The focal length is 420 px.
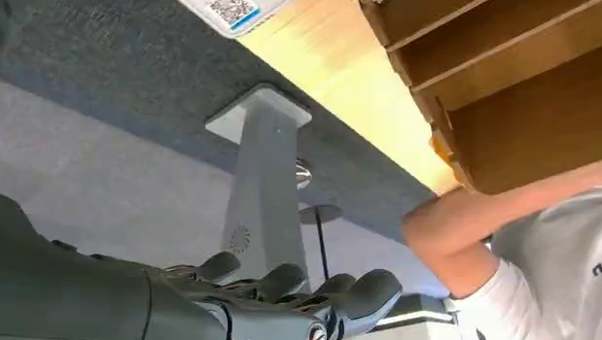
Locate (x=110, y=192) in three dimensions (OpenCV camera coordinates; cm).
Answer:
(-96.2, 11.5, 205.5)

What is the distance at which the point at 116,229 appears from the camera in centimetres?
246.5

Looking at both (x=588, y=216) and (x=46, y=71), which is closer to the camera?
(x=588, y=216)

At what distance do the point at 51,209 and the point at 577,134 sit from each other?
7.939 feet

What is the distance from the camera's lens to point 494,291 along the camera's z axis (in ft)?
2.186

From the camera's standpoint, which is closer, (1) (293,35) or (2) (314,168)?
(1) (293,35)

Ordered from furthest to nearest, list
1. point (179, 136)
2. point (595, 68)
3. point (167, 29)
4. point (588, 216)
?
1. point (179, 136)
2. point (167, 29)
3. point (588, 216)
4. point (595, 68)

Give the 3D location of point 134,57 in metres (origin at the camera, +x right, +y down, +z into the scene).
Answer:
(-0.527, -0.355, 1.308)

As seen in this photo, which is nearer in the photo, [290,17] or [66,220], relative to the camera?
[290,17]

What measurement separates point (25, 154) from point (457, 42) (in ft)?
6.349

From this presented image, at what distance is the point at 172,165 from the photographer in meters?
1.901

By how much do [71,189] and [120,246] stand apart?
83.4cm

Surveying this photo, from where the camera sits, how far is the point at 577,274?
0.710 metres

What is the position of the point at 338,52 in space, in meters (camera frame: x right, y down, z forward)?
(0.029, -0.091, 0.333)

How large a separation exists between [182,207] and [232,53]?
3.933ft

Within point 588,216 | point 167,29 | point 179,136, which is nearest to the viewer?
point 588,216

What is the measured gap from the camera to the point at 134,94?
4.776ft

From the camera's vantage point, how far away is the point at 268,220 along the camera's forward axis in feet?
4.379

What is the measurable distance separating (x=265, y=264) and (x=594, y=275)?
2.632 feet

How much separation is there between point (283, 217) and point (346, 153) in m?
0.688

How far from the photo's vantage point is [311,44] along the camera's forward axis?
0.321 meters

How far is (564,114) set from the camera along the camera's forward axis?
24.4cm

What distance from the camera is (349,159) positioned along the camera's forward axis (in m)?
2.045
